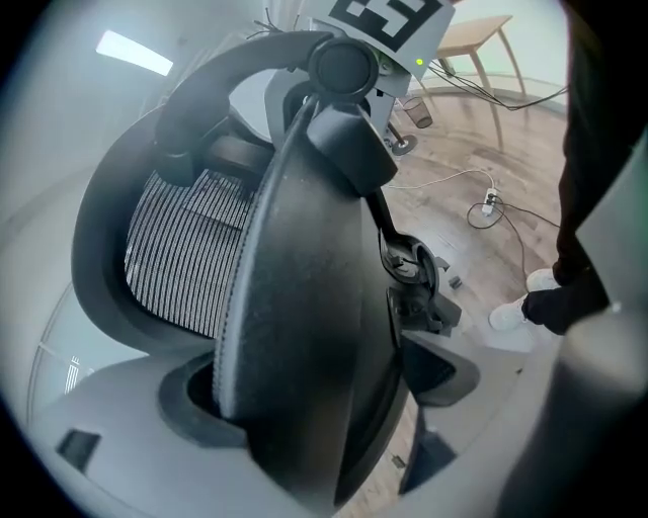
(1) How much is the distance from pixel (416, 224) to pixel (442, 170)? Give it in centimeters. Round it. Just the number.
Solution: 49
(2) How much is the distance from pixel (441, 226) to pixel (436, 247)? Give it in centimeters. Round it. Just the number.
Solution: 15
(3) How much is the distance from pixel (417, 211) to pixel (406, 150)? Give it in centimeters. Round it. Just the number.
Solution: 74
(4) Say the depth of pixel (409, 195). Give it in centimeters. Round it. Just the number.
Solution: 111
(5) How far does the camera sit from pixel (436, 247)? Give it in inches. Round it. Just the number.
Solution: 34
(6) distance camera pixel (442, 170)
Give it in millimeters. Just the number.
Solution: 896
